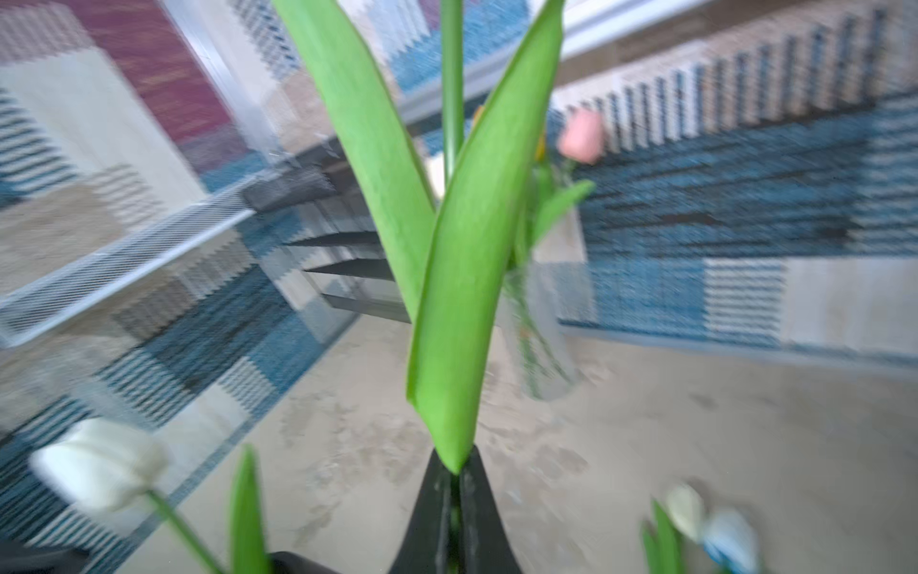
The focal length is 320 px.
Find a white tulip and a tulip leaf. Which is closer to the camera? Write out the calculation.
White tulip: pixel (103, 465), depth ≈ 15.3 cm
Tulip leaf: pixel (521, 92), depth ≈ 6.9 cm
Depths: 6.9 < 15.3
Answer: tulip leaf
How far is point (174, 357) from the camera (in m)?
0.634
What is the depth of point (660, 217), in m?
0.397
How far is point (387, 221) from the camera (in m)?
0.079
